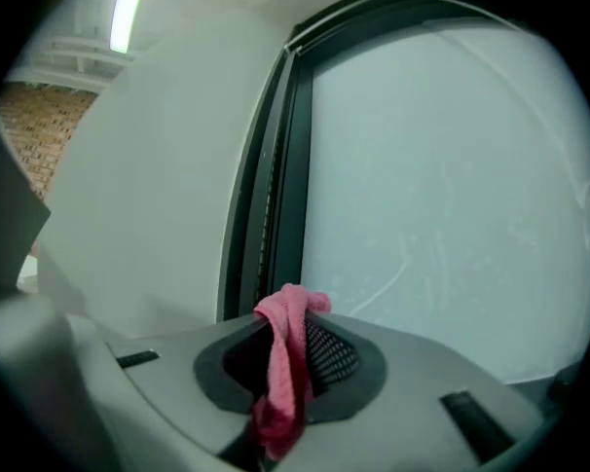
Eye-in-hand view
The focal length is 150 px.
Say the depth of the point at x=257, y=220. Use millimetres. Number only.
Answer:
183
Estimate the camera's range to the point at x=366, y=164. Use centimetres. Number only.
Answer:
18.8
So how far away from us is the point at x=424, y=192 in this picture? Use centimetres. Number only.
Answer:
13.5
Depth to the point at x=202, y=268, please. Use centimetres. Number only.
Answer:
20.8
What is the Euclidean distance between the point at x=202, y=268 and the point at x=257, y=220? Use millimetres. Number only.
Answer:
124
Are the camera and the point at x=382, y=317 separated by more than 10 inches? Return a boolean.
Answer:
false
